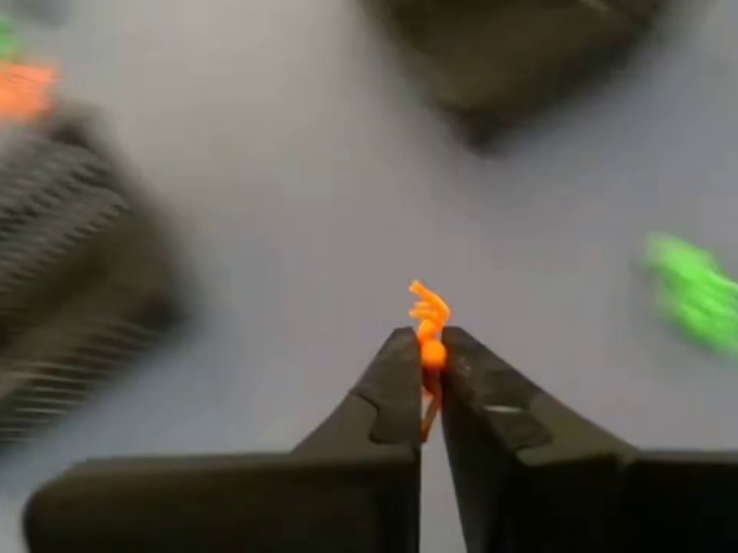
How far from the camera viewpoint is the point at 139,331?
20.6cm

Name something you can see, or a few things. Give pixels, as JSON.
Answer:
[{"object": "orange trinket", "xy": [426, 326]}]

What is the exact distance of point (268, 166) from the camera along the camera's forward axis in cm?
24.0

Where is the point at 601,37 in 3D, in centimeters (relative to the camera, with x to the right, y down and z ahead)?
(9.8, -10.1, 20.5)

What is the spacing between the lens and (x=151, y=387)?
0.21 m

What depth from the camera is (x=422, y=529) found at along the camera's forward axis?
5.97 inches

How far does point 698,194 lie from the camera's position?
167 millimetres

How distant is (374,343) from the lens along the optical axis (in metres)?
0.18

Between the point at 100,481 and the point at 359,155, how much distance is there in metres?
0.20

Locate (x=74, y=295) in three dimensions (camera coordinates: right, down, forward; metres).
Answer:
(-0.142, 0.009, 0.242)

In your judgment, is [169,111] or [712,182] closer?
[712,182]

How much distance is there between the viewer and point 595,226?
0.570 feet

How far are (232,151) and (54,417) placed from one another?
0.14 metres

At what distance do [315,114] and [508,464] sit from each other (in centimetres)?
21.5

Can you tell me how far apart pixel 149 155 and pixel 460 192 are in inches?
6.91

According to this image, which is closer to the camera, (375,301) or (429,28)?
(375,301)

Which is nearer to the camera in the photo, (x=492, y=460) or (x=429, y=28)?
(x=492, y=460)

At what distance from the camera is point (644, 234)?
0.548 ft
